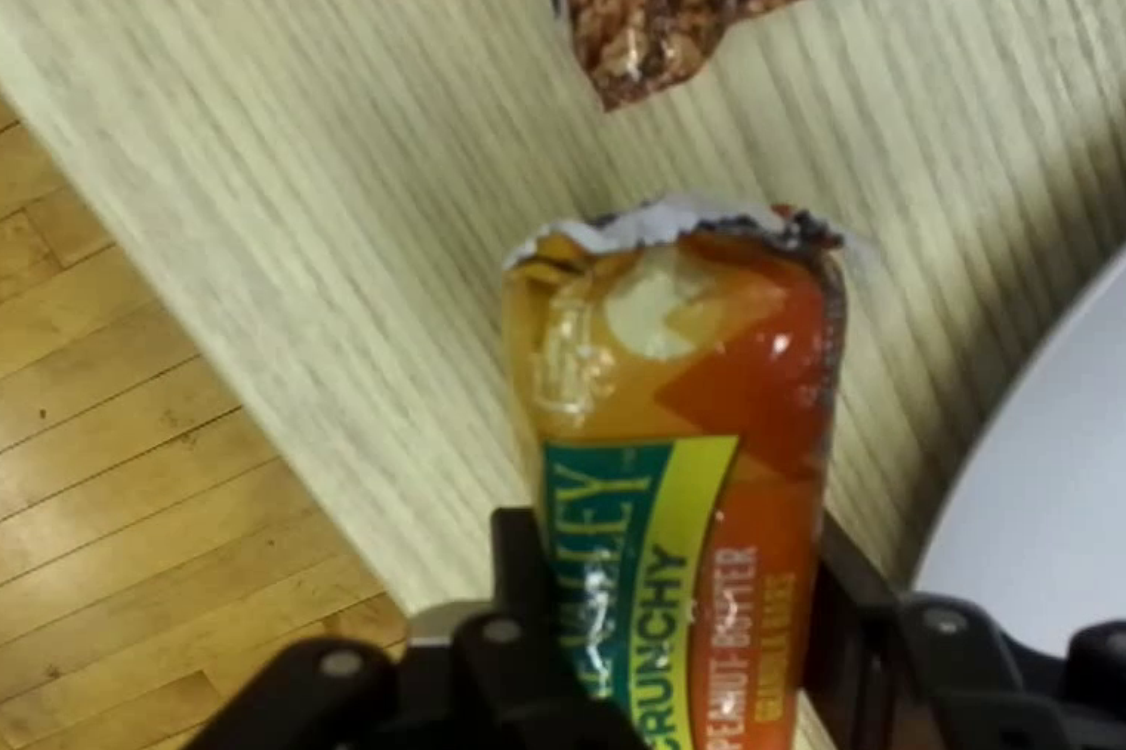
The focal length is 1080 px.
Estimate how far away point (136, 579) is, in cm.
110.3
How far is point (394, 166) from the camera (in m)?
0.177
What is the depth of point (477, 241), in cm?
18.2
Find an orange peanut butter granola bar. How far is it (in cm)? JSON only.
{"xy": [690, 339], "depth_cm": 12.1}
